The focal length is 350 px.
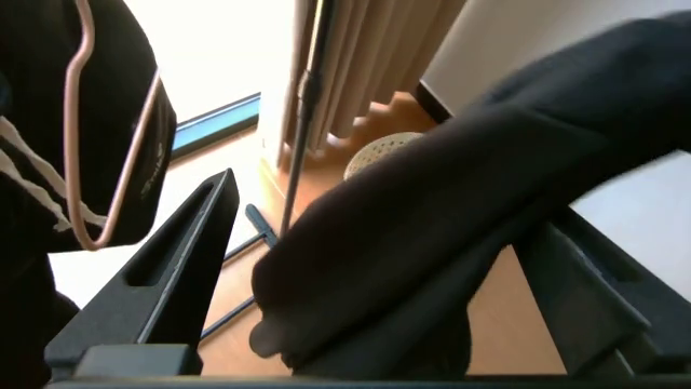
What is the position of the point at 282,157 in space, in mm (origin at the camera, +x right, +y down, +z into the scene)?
(-226, -142, 1328)

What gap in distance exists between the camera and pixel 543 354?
1.185m

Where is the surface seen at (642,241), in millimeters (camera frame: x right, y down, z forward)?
(972, 151, 1122)

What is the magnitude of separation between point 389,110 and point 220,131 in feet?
2.441

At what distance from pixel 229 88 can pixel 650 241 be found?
5.163ft

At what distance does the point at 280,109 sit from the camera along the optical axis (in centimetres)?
115.4

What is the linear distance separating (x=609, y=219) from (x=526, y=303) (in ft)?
1.315

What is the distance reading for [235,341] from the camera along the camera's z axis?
1.027 meters

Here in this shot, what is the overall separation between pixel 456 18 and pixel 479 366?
1.113 metres

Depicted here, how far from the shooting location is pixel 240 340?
1.032 m

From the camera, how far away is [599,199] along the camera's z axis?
3.881ft

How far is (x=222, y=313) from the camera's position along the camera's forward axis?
1.057 m

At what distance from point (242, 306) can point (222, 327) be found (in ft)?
0.264

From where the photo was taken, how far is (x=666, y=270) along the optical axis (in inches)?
43.25

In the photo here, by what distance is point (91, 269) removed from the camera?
41.86 inches

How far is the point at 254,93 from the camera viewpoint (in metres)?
1.459

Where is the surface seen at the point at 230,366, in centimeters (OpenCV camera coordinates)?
(-31.8, 49.0, 99.4)

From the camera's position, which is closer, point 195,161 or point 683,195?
point 683,195
